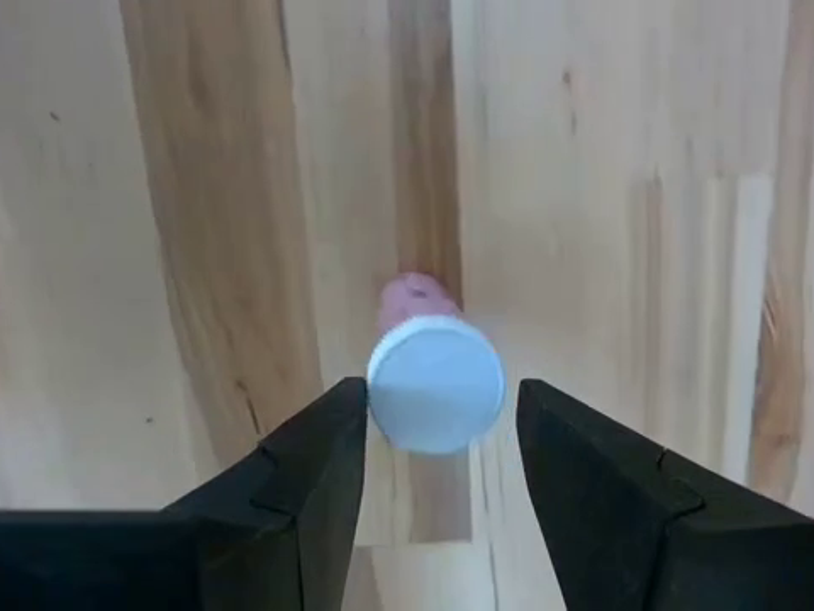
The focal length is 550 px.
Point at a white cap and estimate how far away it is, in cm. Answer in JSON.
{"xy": [434, 386], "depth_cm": 10.3}
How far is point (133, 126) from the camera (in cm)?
15.0
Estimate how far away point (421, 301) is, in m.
0.134
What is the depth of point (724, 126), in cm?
14.7
